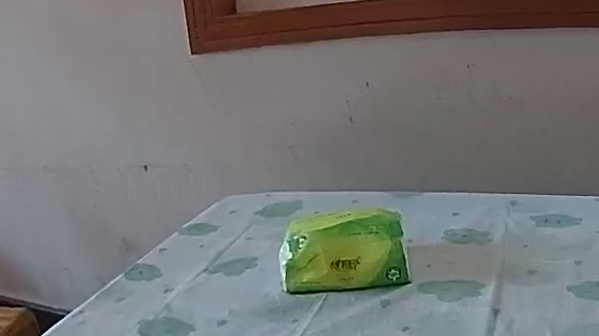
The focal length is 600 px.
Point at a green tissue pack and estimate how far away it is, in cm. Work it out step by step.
Location: (355, 249)
Edge pixels: (281, 257), (402, 244)
Size in the image = √((402 - 281)² + (257 - 244)²) = 122 px
Physical size ≈ 12.9 cm
Depth = focal length · physical size / size in the image = 600 · 12.9 / 122 = 63.4 cm
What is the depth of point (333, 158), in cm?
115.4
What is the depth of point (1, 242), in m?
1.639
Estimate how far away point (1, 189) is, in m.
1.553
